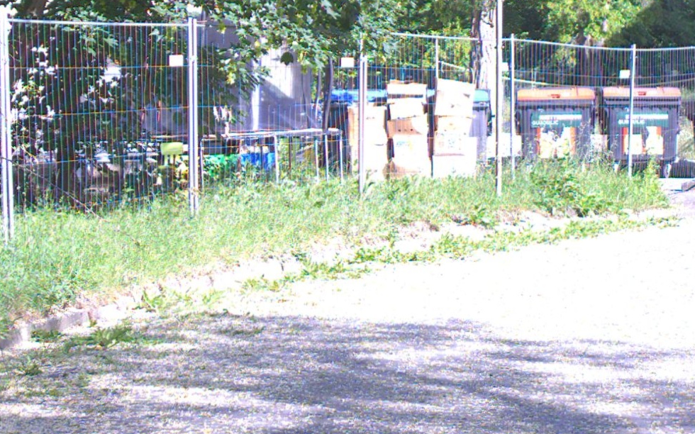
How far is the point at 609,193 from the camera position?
26.7 meters

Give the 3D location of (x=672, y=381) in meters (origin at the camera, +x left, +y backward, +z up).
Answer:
(-1.62, -12.21, -0.82)

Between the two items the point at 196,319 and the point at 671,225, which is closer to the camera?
the point at 196,319

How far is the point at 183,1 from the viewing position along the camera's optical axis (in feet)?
69.3

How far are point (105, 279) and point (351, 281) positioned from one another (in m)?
2.20

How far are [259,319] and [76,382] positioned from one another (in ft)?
9.88

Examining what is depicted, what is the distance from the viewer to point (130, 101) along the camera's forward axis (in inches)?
900

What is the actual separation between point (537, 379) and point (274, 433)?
2127 mm

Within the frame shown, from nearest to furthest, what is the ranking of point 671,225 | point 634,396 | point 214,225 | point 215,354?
point 634,396 → point 215,354 → point 214,225 → point 671,225

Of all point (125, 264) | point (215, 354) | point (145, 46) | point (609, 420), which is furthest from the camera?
point (145, 46)

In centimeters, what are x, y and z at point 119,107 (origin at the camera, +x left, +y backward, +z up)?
(215, -2281, 103)

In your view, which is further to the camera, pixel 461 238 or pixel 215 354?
pixel 461 238

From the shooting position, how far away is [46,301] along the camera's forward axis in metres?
15.2

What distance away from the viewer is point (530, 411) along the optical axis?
36.2 feet

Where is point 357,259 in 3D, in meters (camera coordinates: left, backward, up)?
(-0.08, -19.45, -0.33)

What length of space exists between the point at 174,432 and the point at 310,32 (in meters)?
10.9

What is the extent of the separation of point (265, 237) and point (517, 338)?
5.75 m

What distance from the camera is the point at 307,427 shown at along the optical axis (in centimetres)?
1061

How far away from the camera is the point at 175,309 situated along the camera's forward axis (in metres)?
16.7

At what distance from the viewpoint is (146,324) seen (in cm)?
1508

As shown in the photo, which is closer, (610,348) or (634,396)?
(634,396)

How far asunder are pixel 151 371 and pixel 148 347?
105cm

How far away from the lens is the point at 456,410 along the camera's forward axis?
36.5 feet
